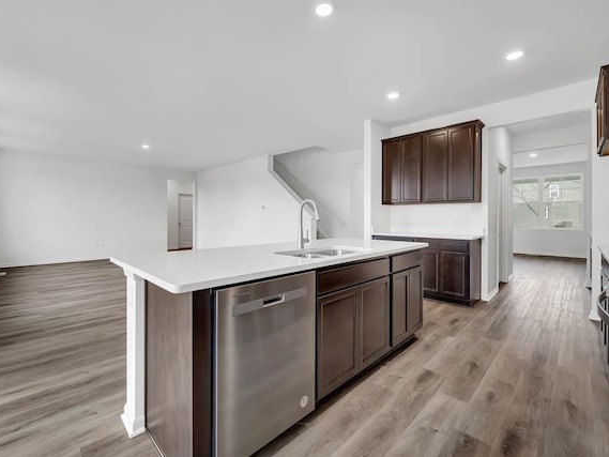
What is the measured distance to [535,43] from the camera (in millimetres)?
2570

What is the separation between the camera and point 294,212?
258 inches

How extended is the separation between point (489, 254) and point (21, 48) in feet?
18.2

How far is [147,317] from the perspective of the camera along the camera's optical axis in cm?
154

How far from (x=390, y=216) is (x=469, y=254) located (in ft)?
4.95

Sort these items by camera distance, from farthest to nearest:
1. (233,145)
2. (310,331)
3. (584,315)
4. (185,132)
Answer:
(233,145) → (185,132) → (584,315) → (310,331)

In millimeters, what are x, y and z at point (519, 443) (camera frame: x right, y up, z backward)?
(1075, -1076, -1560)

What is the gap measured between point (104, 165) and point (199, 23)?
278 inches

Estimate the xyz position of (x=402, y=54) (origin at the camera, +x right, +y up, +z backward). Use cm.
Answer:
(87, 154, -271)

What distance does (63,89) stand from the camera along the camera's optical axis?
3.33 m

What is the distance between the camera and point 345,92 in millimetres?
3563

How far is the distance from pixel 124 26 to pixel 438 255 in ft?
13.1

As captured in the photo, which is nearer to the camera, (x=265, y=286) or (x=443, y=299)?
(x=265, y=286)

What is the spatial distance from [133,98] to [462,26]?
3546 millimetres

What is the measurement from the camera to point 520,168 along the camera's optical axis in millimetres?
8872

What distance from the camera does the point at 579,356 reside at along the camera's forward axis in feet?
8.24

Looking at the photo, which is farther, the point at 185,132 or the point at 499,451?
the point at 185,132

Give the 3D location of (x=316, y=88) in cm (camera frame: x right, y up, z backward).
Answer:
(13, 158, -343)

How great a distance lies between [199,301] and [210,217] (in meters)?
8.18

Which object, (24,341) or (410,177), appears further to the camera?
(410,177)

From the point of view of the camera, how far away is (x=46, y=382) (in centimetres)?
202

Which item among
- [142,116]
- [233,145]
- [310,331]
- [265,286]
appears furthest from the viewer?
[233,145]

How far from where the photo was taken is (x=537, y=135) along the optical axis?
17.7ft
